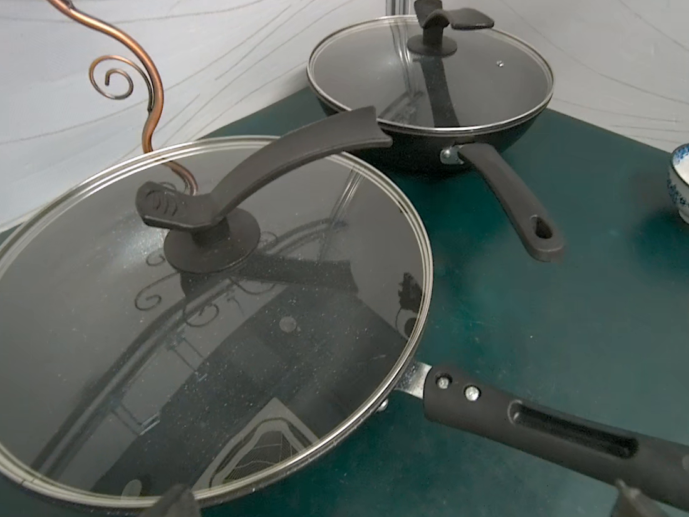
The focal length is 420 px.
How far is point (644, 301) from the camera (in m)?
0.409
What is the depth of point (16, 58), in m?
0.394
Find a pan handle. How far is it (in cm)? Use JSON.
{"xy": [667, 469], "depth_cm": 19.3}
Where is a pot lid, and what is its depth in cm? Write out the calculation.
Pixel: (374, 57)
Opposite edges: (317, 45), (551, 89)
Span in the image = √((551 − 317)² + (89 − 45)²) = 238 px
True span ≈ 28.9 cm
Distance = focal length × true span ÷ span in the image = 420 × 28.9 ÷ 238 = 51.0 cm
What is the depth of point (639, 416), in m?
0.333
